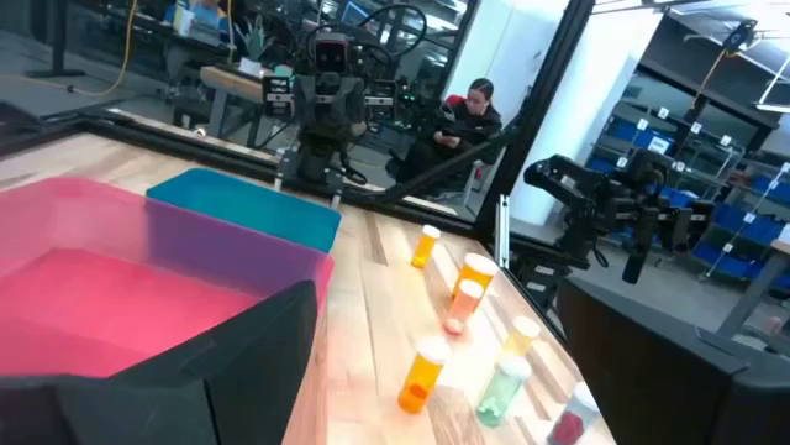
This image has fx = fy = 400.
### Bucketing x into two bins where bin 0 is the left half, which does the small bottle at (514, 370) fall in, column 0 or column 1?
Column 1.

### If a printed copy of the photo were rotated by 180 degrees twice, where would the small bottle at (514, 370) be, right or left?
Right.

